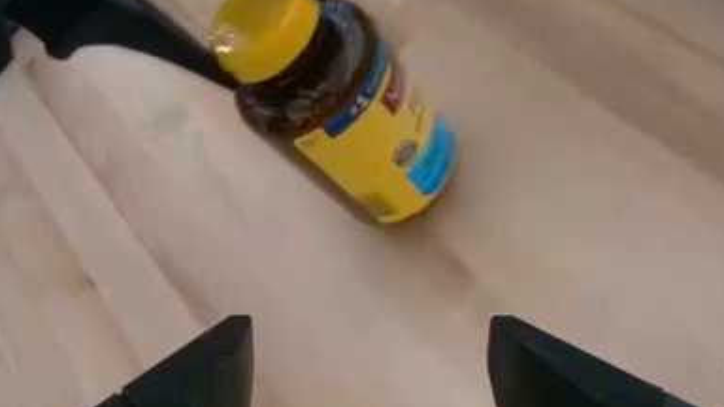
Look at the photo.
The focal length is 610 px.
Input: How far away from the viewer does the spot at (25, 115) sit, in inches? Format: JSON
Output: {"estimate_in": 20.1}
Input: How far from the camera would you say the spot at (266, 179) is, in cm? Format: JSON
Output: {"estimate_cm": 39.7}
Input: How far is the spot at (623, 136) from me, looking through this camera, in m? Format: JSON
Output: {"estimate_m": 0.326}
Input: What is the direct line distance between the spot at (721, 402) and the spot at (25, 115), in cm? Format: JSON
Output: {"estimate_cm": 53.2}
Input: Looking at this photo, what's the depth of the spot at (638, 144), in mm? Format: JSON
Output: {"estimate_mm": 322}
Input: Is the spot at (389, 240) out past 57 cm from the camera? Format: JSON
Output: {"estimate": false}
